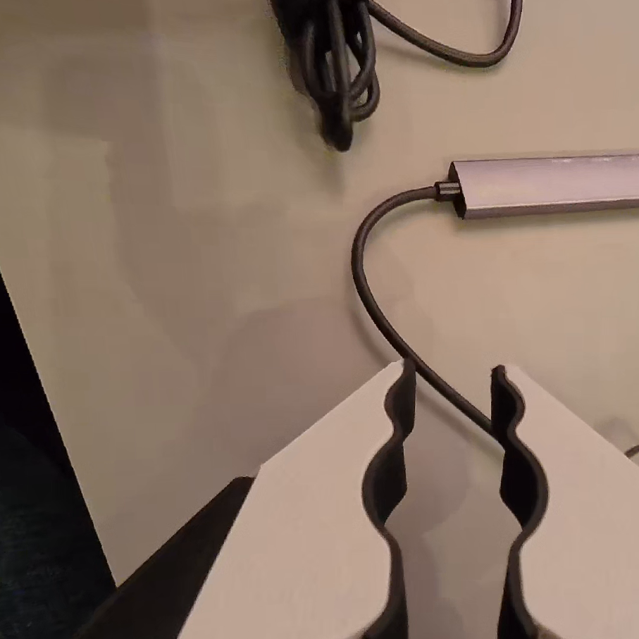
1. Quick one: depth of point (184, 633), in inches?
~2.7 inches
2. How far is point (16, 74) from point (261, 567), in inches?
~8.0 inches
3. Has point (261, 567) got more than 1.4 inches of space between it and the camera? Yes or no?
Yes
4. Need depth of point (517, 401) from the camera. Measure in inches.
~4.3 inches
